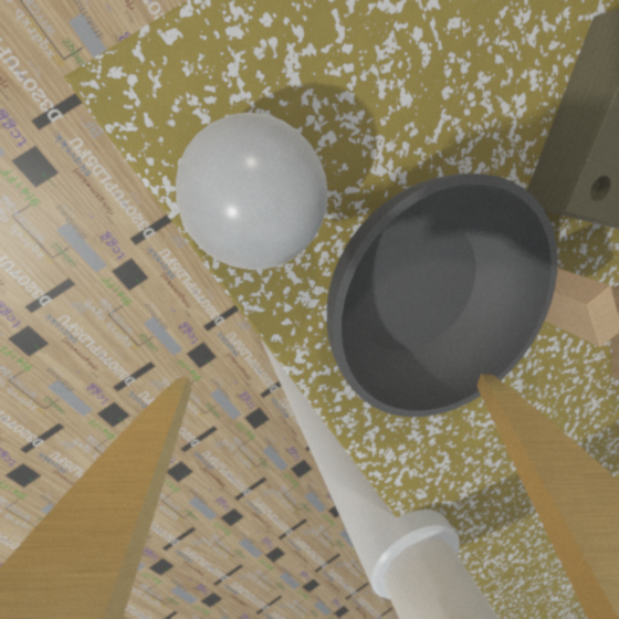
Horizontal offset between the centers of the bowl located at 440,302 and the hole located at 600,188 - 11.9 cm
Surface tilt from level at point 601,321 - 0°
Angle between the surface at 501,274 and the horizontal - 47°
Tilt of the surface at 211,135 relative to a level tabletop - 67°
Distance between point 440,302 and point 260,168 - 16.8 cm
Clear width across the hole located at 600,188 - 1.5 cm
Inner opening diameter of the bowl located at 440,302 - 13.5 cm
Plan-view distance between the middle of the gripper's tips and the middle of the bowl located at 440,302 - 9.8 cm
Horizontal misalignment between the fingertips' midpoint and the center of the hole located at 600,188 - 20.5 cm
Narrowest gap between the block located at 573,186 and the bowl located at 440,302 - 2.1 cm
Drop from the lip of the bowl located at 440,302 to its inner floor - 3.9 cm
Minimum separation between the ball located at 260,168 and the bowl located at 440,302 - 2.0 cm
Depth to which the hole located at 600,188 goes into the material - 0.7 cm
